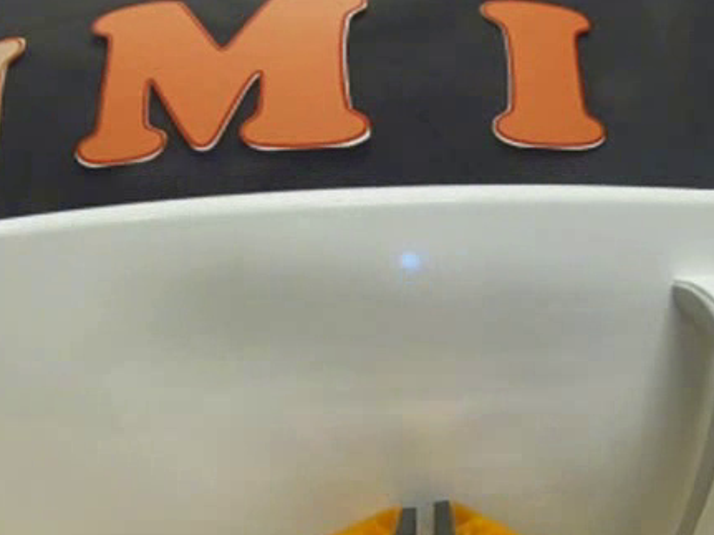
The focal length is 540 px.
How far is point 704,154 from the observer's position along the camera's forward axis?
70.0cm

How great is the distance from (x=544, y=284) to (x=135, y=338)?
12.2 centimetres

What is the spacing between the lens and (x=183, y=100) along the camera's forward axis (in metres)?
0.659

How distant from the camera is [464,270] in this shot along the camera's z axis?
0.141 metres

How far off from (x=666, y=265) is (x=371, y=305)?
0.096 m

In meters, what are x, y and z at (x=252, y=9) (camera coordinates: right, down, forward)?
(-0.153, -0.412, 0.652)

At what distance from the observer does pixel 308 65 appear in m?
0.657

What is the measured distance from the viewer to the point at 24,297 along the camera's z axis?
150mm

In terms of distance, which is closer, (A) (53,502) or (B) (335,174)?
(A) (53,502)

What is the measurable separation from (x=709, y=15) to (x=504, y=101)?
0.545 m

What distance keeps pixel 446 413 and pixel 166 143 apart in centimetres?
64.3

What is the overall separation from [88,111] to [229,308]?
67.1 cm

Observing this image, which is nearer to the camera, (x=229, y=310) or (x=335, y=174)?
(x=229, y=310)

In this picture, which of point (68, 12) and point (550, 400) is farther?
point (68, 12)

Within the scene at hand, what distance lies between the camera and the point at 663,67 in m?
0.699

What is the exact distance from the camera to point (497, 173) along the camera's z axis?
618 mm

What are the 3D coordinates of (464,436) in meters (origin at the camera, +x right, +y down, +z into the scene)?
(0.032, 0.057, 0.148)

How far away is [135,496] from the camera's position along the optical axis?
16.4 centimetres

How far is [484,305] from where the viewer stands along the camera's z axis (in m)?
0.142

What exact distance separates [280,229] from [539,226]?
0.071 meters

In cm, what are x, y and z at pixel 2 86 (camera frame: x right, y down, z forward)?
(-55.3, -32.6, 64.1)
